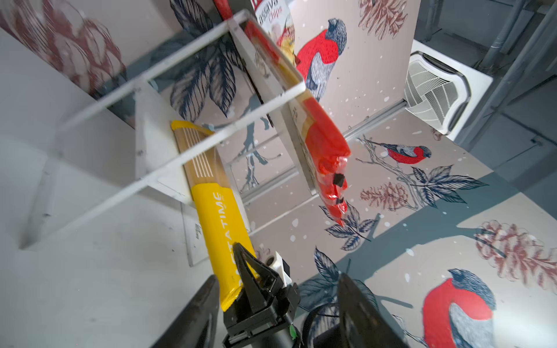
Of point (233, 64) and point (234, 261), the one nearer the lens is point (234, 261).
The Euclidean distance from point (276, 140) to point (234, 261) measures 60.6 cm.
The real-world distance between point (231, 110) and point (233, 64) is approximately 13.6 cm.
Between point (362, 231) and point (80, 77), the greater distance from the camera belongs to point (362, 231).
In this photo, of point (231, 110) and point (379, 169), the more distant one is point (379, 169).
The distance from the camera to point (276, 140) is 82.1 cm.
